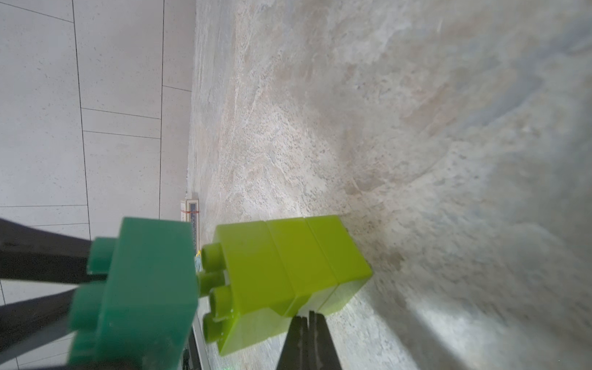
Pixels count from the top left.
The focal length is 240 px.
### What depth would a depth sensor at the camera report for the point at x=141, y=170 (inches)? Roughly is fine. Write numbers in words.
Twenty-one inches.

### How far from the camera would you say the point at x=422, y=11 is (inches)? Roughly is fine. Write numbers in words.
Three inches.

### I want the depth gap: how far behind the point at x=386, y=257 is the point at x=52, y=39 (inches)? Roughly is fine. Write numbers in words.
Thirteen inches.

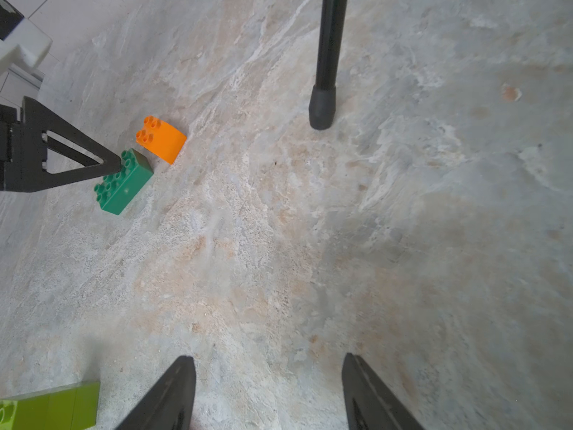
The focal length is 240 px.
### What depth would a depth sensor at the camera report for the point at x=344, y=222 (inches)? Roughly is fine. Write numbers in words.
Six inches.

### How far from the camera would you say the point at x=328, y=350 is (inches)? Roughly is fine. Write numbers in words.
Six inches.

